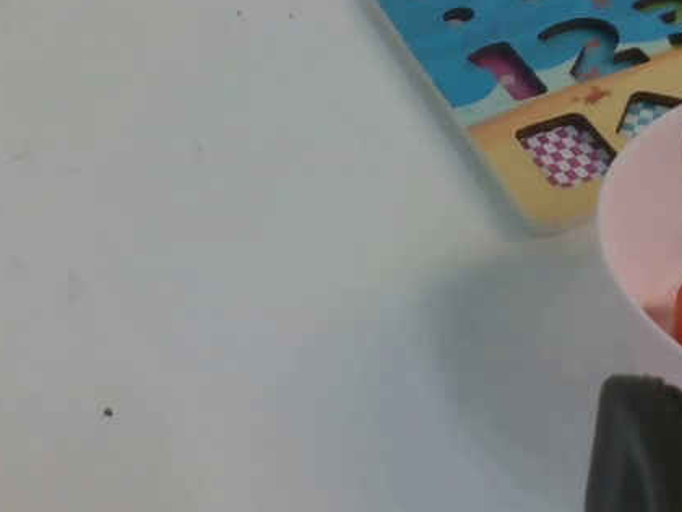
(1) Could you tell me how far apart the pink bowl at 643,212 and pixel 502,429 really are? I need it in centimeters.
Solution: 6.8 cm
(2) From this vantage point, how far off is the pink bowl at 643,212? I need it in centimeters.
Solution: The camera is 26.2 cm from the pink bowl at 643,212.
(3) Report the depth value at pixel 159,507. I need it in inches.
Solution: Somewhere near 10.2 in.
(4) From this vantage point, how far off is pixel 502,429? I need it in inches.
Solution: 10.2 in or so.
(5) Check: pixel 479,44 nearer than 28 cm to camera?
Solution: No.
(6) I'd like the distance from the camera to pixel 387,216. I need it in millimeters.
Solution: 329 mm or so.
